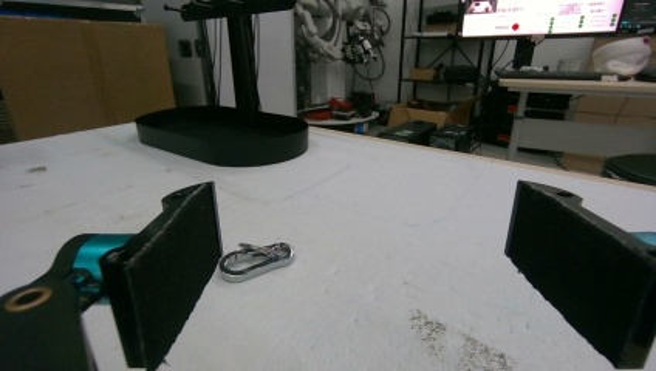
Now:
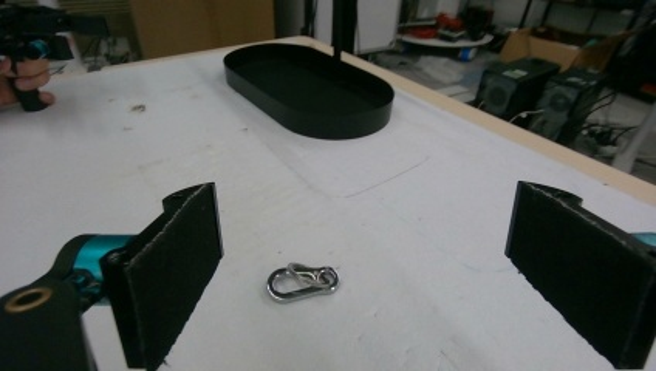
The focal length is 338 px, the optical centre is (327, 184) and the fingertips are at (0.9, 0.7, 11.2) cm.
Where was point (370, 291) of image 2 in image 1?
[325, 256]
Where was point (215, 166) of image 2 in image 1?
[141, 198]
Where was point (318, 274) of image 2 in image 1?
[271, 250]
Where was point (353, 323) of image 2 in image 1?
[316, 282]
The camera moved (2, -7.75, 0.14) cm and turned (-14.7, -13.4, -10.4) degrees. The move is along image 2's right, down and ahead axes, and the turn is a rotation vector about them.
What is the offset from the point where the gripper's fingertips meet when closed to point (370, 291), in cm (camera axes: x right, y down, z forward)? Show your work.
Match in image 1: (325, 256)
Lens distortion: small
With the camera's turn undone = (325, 256) rotated by (14.7, 13.4, 10.4) degrees = (399, 175)
Parallax in y = 175 - 291 = -116 px
Pixels from centre = 175 - 184 = -9 px
Depth = (focal length × move down - pixels from centre × move ahead) / parallax = (338 × (-7.75) - (-9) × 0.14) / (-116) = (-2619.5 - (-1.26)) / (-116) = -2618.24 / (-116) = 22.6 cm
Right of the camera = (x - centre x) × depth / focal length = (370 - 327) × 22.6 / 338 = 2.9 cm
Down from the camera = (y - centre y) × depth / focal length = (291 - 184) × 22.6 / 338 = 7.2 cm
Offset = (right, down, depth) - fingertips = (2.9, 7.2, 22.6) - (0.9, 0.7, 11.2) = (2.0, 6.5, 11.4) cm
Between the fingers? no
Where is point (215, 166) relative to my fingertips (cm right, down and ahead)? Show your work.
Match in image 1: (141, 198)
Lens distortion: small
With the camera's turn undone = (141, 198) rotated by (14.7, 13.4, 10.4) degrees = (238, 88)
Parallax in y = 88 - 166 = -78 px
Pixels from centre = 88 - 184 = -96 px
Depth = (focal length × move down - pixels from centre × move ahead) / parallax = (338 × (-7.75) - (-96) × 0.14) / (-78) = (-2619.5 - (-13.44)) / (-78) = -2606.06 / (-78) = 33.4 cm
Right of the camera = (x - centre x) × depth / focal length = (215 - 327) × 33.4 / 338 = -11.1 cm
Down from the camera = (y - centre y) × depth / focal length = (166 - 184) × 33.4 / 338 = -1.8 cm
Offset = (right, down, depth) - fingertips = (-11.1, -1.8, 33.4) - (0.9, 0.7, 11.2) = (-12.0, -2.5, 22.2) cm
Between the fingers? no
